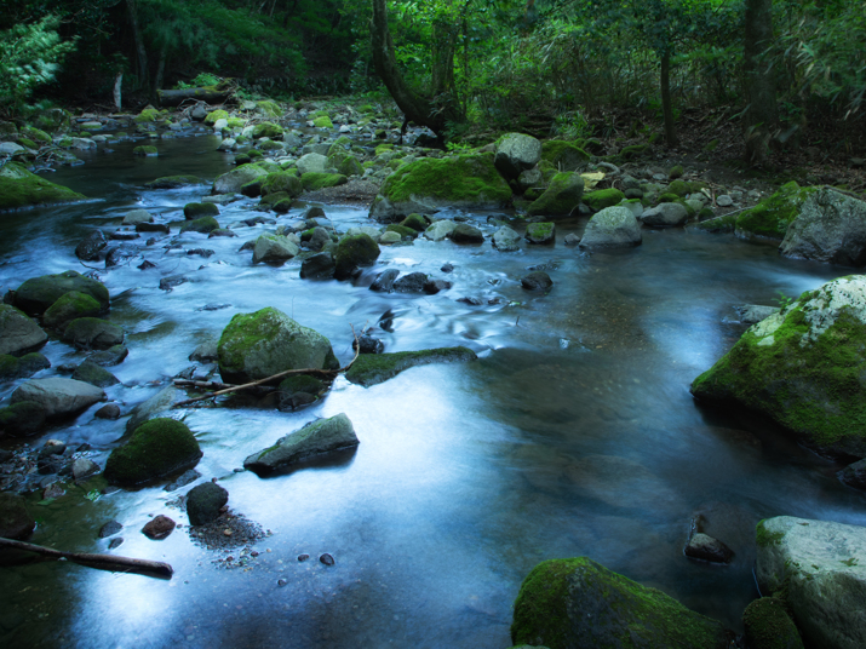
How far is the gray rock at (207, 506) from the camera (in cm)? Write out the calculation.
Edge pixels: (204, 482), (204, 524)
True span ≈ 18.6 cm
Span in the image = 524 - 482 = 42 px
Focal length ≈ 670 px
Distance = focal length × true span / span in the image = 670 × 18.6 / 42 = 296.7 cm
